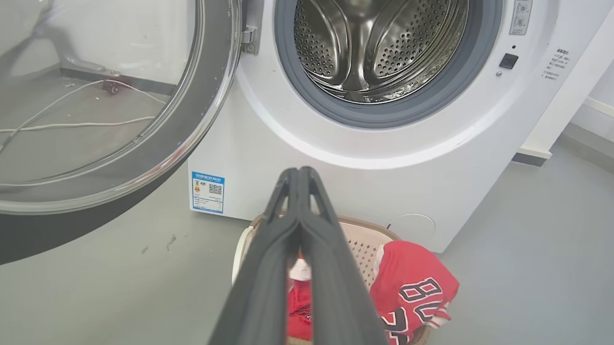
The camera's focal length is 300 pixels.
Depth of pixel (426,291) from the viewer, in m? 0.431 metres or so.
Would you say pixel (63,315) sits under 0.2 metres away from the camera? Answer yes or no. no
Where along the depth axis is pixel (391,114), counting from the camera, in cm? It's about 52.8 centimetres away.
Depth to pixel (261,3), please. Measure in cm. Close to 43.3 centimetres.
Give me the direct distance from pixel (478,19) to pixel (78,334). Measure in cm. They're about 79.8 centimetres apart.
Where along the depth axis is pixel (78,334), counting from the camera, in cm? Roughly 48.2 centimetres.
